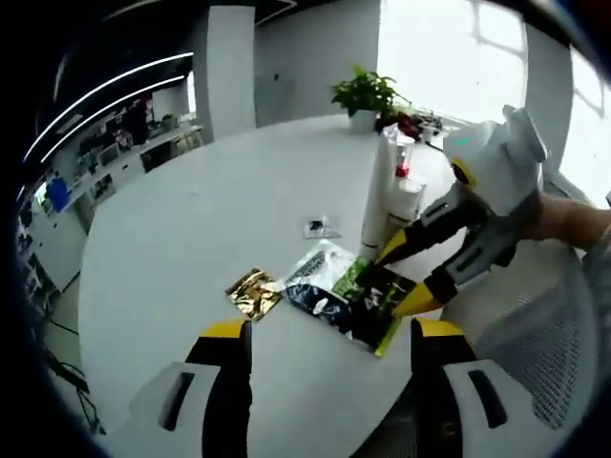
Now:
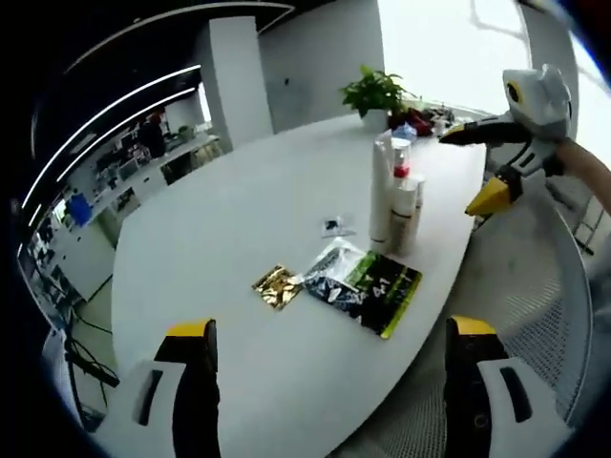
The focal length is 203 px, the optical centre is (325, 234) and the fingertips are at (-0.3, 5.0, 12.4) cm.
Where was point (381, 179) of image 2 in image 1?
[380, 181]
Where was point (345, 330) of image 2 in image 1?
[332, 346]
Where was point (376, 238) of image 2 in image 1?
[368, 242]
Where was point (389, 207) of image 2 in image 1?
[387, 211]
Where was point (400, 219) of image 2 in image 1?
[397, 224]
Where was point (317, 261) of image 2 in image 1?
[300, 266]
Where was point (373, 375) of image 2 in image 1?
[365, 398]
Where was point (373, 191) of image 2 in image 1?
[371, 193]
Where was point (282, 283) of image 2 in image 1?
[259, 289]
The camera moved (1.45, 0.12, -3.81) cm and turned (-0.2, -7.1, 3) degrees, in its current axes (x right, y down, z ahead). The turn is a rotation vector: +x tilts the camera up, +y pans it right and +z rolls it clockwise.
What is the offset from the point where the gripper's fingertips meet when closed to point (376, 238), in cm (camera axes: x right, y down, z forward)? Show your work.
Same point in image 1: (368, 242)
Lens distortion: too large to triangulate
Estimated depth ≈ 29.4 cm
Right of the camera ≈ 7.6 cm
Down from the camera ≈ 0.5 cm
Offset = (right, down, depth) - fingertips = (7.6, 0.5, 29.4) - (-0.3, 5.0, 12.4) = (7.9, -4.5, 17.0) cm
Is that point where the fingertips would close? no
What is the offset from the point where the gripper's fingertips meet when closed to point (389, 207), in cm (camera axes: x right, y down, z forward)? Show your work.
Same point in image 1: (387, 211)
Lens distortion: small
Corrected for the turn = (387, 211) rotated by (0.2, 7.1, -3) degrees = (414, 205)
Shift in x = 414 - 389 = 25 px
Pixels from centre = 414 - 325 = 89 px
Depth = (focal length × move right - pixels from centre × move ahead) / shift = (203 × 1.45 - 89 × (-3.81)) / 25 = (294.35 - (-339.09)) / 25 = 633.44 / 25 = 25.3 cm
Right of the camera ≈ 8.4 cm
Down from the camera ≈ -3.6 cm
Offset = (right, down, depth) - fingertips = (8.4, -3.6, 25.3) - (-0.3, 5.0, 12.4) = (8.7, -8.6, 12.9) cm
Is that point where the fingertips would close? no
